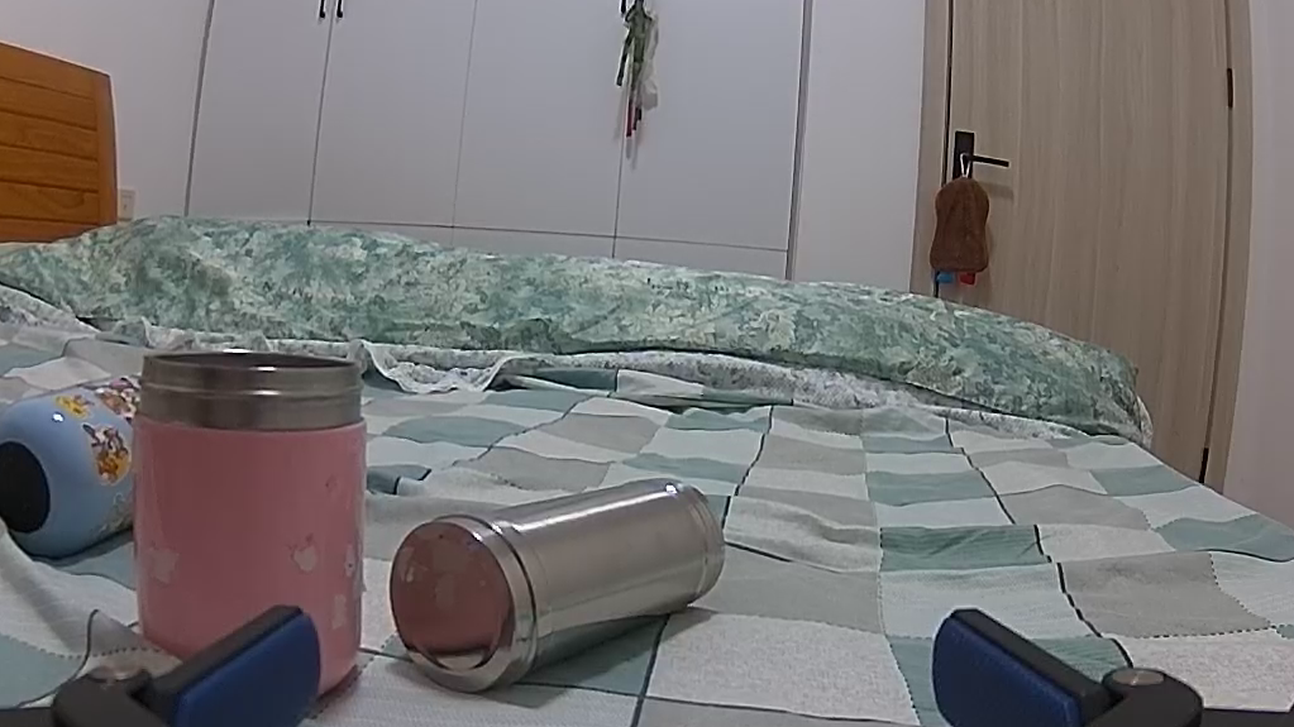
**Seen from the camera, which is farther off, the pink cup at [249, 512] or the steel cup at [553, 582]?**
The steel cup

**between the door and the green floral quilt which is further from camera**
The door

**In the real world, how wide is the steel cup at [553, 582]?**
Roughly 2.3 in

